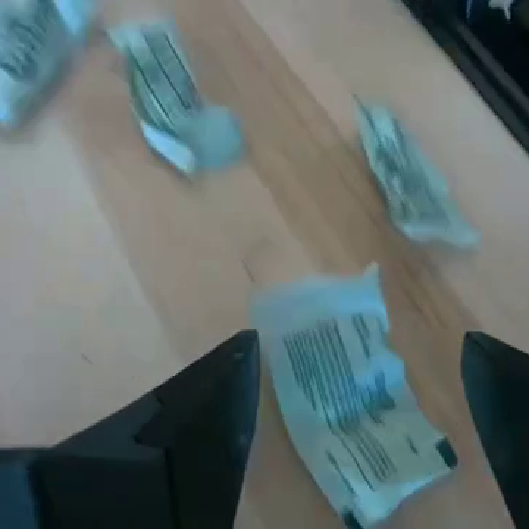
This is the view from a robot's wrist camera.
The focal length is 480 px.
Query: Distance from the jaw tips to the pale green packet seen at <190, 130> along the approach axis in centimetres?
Result: ~4.2 centimeters
Query: sideways and vertical correction to aim the gripper at the pale green packet seen at <190, 130> in centimetres?
Result: 4.7 centimeters left and 4.6 centimeters up
